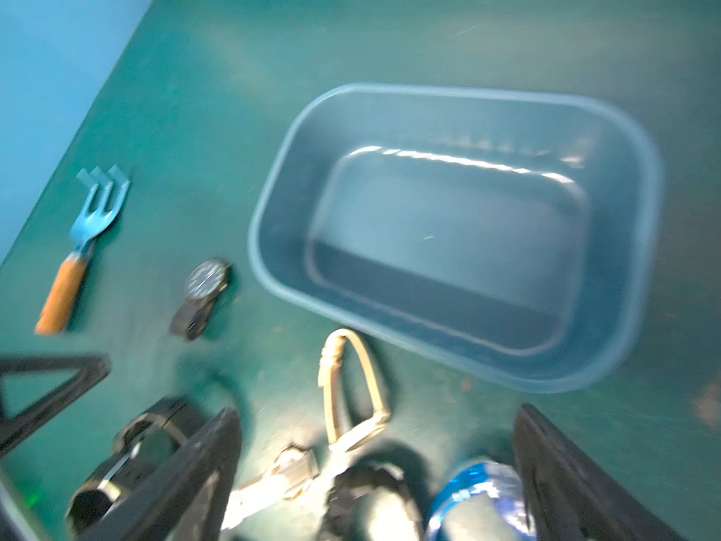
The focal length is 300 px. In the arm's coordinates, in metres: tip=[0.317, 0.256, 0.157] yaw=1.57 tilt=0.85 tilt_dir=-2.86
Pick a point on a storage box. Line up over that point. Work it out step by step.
Storage box: pixel (264, 244)
Going straight down, the gripper lands at: (427, 402)
Error right in the image ≈ -0.113 m
Error up in the image ≈ 0.108 m
Image right, in the arm's axes = (cos(yaw), sin(yaw)) = (cos(1.57), sin(1.57)) = (0.001, 1.000)
Image up, in the arm's axes = (-sin(yaw), cos(yaw)) = (-1.000, 0.001)
Move = error right × image right + error up × image up = -0.113 × (0.001, 1.000) + 0.108 × (-1.000, 0.001) = (-0.108, -0.113) m
New position = tip + move = (0.317, 0.256) + (-0.108, -0.113) = (0.209, 0.143) m
Distance to move = √((-0.108)² + (-0.113)²) = 0.156 m
Lined up already (within 0.02 m)? 0.156 ≥ 0.02, so no
